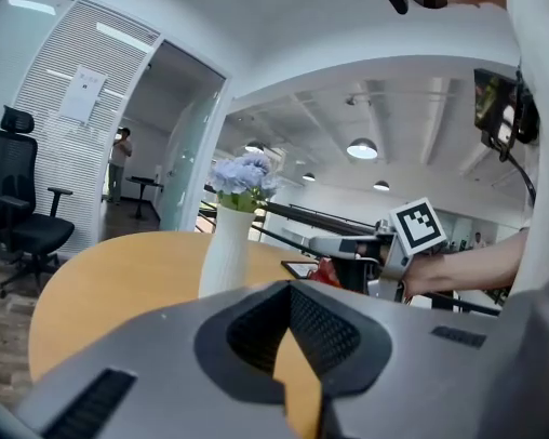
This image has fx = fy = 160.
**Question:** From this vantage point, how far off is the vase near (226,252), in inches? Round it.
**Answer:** 11 in.

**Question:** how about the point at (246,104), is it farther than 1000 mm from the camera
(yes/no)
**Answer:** Yes.

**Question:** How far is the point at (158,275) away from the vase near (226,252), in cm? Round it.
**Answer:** 26 cm.

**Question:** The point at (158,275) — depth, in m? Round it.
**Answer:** 0.38 m.

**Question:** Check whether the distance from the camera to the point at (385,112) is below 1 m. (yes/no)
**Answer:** No.

